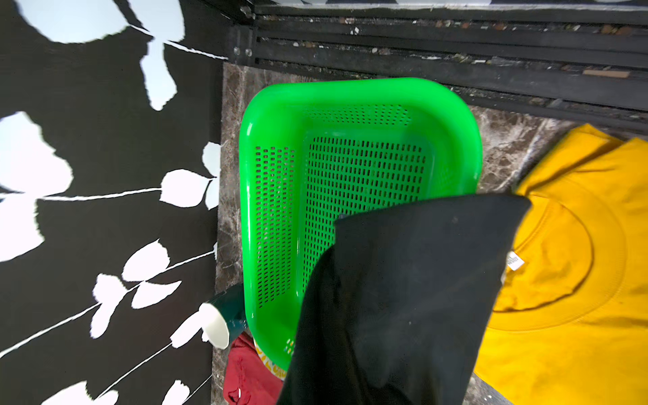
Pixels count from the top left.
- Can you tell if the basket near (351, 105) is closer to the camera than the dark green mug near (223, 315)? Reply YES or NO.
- YES.
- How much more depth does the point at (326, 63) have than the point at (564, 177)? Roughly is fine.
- Approximately 123 mm.
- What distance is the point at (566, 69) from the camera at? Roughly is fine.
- Approximately 218 mm.
